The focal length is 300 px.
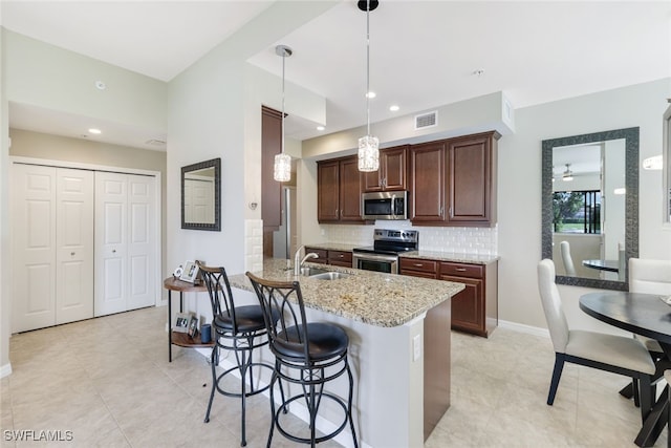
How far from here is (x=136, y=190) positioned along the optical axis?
4.67 metres

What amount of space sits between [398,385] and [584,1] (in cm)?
269

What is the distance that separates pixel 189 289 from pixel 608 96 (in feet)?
15.7

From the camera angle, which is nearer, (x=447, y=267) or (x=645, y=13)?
(x=645, y=13)

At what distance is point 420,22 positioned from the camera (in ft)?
7.10

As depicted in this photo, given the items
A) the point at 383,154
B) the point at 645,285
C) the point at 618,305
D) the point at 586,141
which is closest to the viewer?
the point at 618,305

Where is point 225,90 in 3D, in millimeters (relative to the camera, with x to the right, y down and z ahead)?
(-1051, -1278, 2885)

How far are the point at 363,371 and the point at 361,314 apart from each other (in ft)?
1.80

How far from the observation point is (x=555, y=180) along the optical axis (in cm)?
355

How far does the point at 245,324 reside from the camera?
6.86ft

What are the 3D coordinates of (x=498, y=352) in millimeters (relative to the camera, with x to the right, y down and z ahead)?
(1737, 1363, 3203)

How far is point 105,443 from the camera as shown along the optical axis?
1.93m

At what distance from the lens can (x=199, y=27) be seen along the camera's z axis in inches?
106

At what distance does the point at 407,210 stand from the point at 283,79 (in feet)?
7.94

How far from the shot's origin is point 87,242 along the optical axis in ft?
13.9

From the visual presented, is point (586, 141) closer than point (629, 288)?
No

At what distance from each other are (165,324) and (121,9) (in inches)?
138

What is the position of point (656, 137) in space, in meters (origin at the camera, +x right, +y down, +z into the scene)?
(3.21, -0.86, 3.01)

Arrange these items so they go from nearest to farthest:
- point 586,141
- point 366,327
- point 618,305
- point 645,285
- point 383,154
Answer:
point 366,327
point 618,305
point 645,285
point 586,141
point 383,154

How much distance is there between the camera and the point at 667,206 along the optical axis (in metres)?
2.08

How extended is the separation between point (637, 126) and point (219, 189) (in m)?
4.30

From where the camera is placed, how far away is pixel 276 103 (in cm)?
293

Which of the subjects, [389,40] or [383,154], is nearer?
[389,40]
